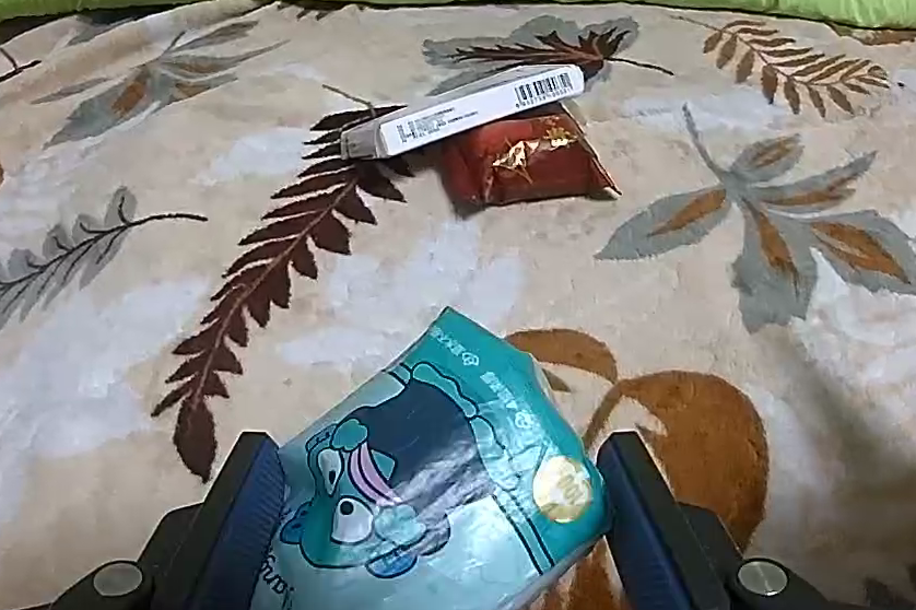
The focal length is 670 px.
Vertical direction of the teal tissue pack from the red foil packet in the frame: down
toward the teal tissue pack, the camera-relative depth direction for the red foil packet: closer
